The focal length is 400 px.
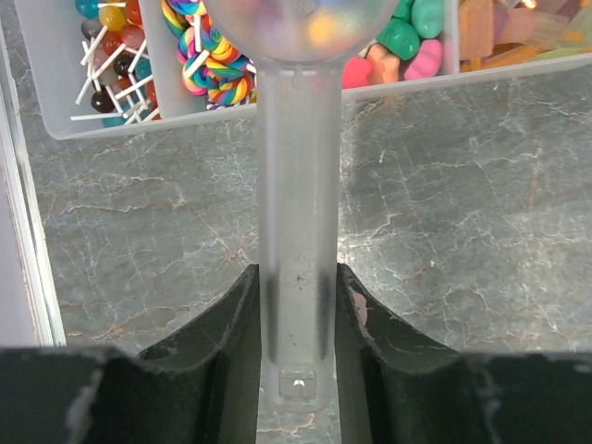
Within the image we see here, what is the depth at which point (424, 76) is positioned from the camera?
201 millimetres

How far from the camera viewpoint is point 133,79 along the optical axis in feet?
0.814

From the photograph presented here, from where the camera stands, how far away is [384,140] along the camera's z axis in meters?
0.235

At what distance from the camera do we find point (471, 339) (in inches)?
9.78

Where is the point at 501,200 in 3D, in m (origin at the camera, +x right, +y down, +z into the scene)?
(0.118, -0.012, 0.226)

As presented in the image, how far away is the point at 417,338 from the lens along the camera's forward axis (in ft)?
0.268

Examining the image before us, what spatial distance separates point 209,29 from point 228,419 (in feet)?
0.629

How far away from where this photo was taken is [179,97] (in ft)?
0.723

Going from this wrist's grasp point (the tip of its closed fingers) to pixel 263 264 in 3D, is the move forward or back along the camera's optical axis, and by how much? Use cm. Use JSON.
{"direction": "back", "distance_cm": 2.3}

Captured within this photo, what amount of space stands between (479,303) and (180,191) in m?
0.207

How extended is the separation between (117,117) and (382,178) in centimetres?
17.0

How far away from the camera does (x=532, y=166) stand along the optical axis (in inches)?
8.58

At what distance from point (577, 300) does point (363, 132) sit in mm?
158

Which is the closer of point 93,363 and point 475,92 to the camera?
point 93,363

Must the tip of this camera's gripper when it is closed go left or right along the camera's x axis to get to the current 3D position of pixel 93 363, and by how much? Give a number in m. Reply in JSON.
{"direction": "left", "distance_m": 0.018}

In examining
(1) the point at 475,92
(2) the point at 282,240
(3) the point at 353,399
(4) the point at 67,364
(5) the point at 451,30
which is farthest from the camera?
(1) the point at 475,92

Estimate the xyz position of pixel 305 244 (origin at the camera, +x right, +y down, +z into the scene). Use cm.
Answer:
(0.3, 0.7, 12.1)

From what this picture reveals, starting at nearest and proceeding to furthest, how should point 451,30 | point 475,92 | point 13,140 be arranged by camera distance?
point 451,30, point 475,92, point 13,140

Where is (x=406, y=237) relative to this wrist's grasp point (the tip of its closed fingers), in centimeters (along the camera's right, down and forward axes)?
(6.7, -1.0, 9.5)

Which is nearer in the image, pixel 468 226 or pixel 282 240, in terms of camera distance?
pixel 282 240

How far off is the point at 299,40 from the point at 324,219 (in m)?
0.049

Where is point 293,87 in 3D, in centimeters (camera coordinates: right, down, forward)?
(-0.1, -3.7, 11.0)

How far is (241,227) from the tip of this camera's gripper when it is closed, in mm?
128

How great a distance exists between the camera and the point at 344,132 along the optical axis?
9.42 inches

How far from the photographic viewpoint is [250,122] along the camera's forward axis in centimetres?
25.2

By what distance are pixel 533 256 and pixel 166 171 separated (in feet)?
0.780

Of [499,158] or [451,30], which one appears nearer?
[451,30]
